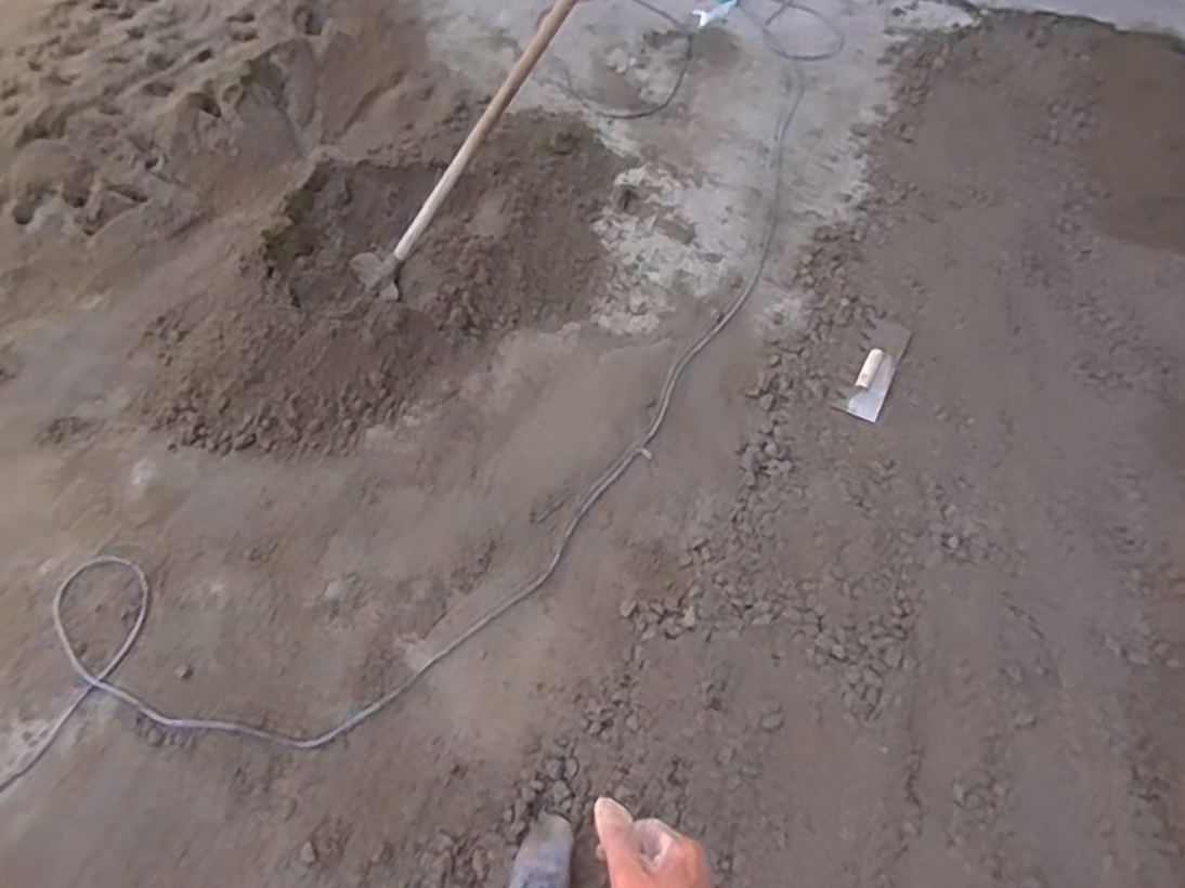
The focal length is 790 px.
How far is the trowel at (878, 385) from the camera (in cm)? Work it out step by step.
Endpoints: (897, 323), (853, 416)
True span ≈ 23.2 cm
Apparent span = √((897 − 853)² + (416 − 323)²) = 103 px
Depth = focal length × true span ÷ apparent span = 790 × 23.2 ÷ 103 = 177.9 cm
